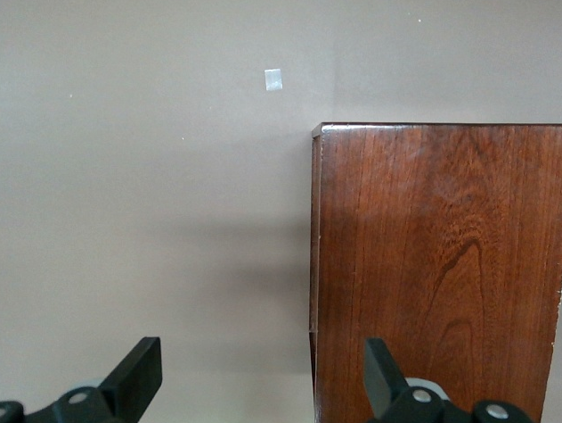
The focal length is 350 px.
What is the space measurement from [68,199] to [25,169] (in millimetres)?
80

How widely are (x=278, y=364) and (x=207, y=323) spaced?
144mm

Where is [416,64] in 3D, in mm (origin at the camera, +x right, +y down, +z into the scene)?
(201, -217, 509)

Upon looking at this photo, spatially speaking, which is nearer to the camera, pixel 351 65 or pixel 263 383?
pixel 351 65

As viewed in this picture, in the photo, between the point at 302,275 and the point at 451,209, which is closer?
the point at 451,209

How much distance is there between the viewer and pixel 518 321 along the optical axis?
359 millimetres

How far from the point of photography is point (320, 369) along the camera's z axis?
0.38 m

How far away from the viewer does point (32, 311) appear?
597 mm

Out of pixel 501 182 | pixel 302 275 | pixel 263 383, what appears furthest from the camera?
pixel 263 383

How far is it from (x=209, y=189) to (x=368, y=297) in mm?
307

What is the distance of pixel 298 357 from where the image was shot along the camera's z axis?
60.0 centimetres

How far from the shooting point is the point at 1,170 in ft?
1.82

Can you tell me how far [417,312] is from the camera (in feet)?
1.18

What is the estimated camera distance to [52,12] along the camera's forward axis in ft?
1.67

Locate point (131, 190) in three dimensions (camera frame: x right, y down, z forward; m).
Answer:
(-0.240, -0.034, 0.554)

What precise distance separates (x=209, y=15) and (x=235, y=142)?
18.4 centimetres

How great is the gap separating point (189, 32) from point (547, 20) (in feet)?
1.70

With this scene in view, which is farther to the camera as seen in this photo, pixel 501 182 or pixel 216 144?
pixel 216 144

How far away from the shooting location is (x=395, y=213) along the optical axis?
1.119 ft

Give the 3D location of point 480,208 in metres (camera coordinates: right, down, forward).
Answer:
(0.198, -0.003, 0.338)

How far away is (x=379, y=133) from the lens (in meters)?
0.33

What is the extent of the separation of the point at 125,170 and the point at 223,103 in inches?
7.43

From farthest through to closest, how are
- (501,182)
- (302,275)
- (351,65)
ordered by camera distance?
(302,275)
(351,65)
(501,182)
